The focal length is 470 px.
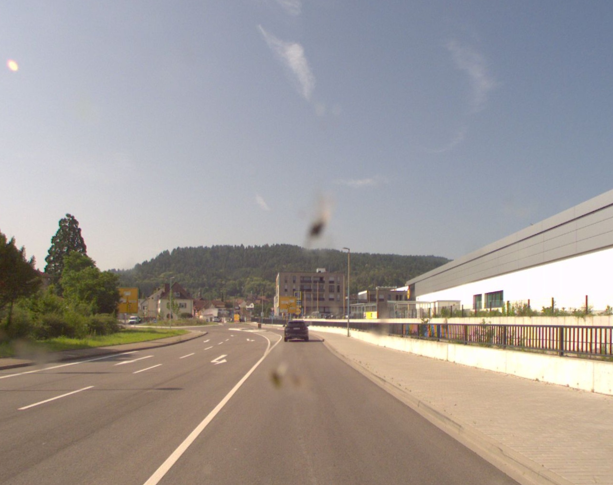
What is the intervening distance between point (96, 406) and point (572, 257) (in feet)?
101

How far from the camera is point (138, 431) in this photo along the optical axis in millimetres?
6191

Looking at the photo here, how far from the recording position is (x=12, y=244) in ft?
70.9

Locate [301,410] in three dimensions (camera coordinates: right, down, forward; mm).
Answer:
(-102, 2860, 7663)

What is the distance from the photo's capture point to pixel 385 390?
10.0 metres

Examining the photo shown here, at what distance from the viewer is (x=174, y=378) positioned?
12.5 m

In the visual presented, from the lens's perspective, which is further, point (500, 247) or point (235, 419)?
point (500, 247)

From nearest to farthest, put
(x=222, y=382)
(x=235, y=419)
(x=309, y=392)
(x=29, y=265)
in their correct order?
(x=235, y=419), (x=309, y=392), (x=222, y=382), (x=29, y=265)

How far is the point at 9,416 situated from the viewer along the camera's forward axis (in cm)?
751

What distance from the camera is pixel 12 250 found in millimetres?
21630

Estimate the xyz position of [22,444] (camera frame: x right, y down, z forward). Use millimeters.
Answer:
(-3698, 2564, 5544)

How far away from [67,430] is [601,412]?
26.1 ft

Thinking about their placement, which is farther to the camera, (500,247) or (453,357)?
(500,247)

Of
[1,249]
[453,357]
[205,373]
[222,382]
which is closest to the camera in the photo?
[222,382]

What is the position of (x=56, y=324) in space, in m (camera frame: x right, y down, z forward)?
(-15.84, 5.12, 28.23)

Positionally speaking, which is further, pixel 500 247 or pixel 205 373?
pixel 500 247

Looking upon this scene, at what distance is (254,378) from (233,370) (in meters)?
2.12

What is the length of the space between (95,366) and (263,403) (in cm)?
1083

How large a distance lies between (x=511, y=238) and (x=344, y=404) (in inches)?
1381

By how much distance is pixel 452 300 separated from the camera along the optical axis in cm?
4992

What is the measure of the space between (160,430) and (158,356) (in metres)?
16.3

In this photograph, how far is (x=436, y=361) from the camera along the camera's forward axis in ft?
52.1

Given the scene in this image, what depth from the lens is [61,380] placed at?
12499 mm
